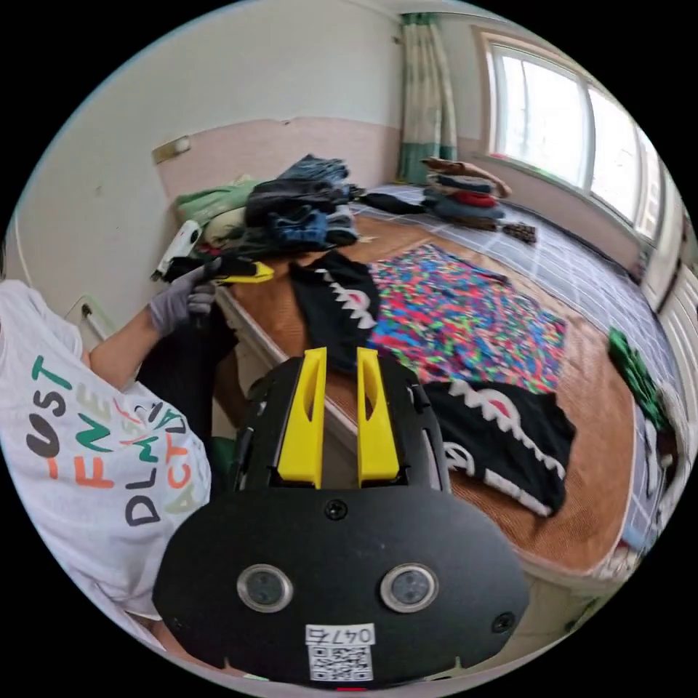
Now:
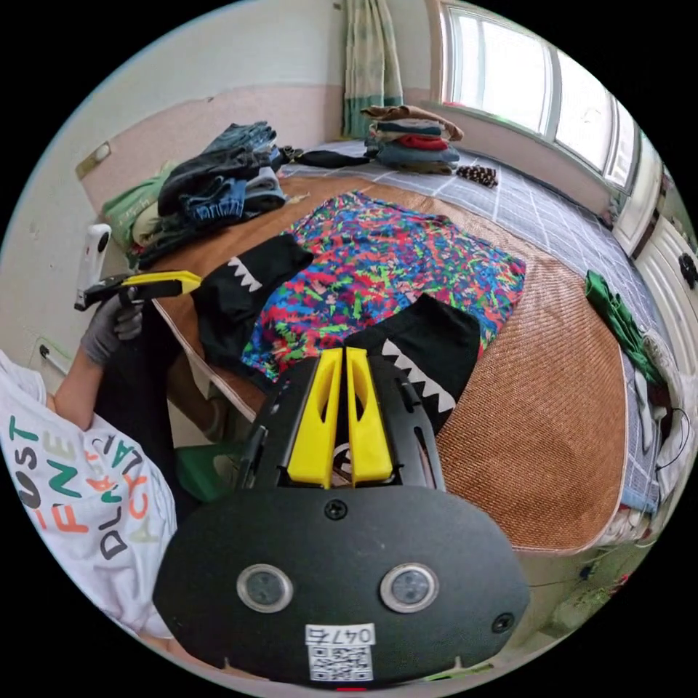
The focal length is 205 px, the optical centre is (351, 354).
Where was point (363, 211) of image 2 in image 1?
[441, 263]
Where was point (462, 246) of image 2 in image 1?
[519, 305]
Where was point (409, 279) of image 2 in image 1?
[484, 327]
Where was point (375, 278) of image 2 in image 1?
[458, 325]
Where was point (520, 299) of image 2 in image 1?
[561, 353]
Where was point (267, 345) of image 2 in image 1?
hidden
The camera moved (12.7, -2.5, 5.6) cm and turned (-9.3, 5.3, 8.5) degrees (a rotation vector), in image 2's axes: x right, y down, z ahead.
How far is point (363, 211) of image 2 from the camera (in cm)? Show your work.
Same point in image 1: (441, 263)
Lens distortion: too large to triangulate
Estimated depth: about 43.5 cm
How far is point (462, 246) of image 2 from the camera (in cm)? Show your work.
Same point in image 1: (519, 305)
Lens distortion: too large to triangulate
Estimated depth: about 36.7 cm
